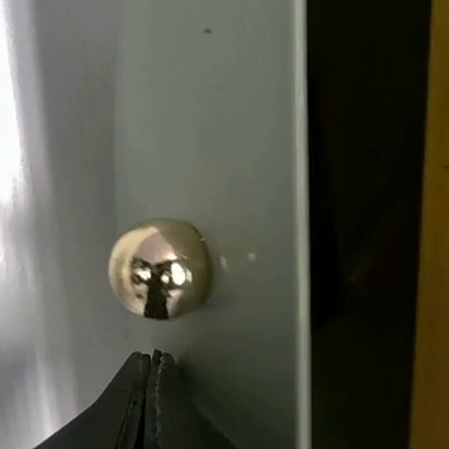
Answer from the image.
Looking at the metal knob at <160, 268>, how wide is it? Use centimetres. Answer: 2.2 centimeters
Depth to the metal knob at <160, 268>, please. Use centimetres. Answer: 12.4 centimeters
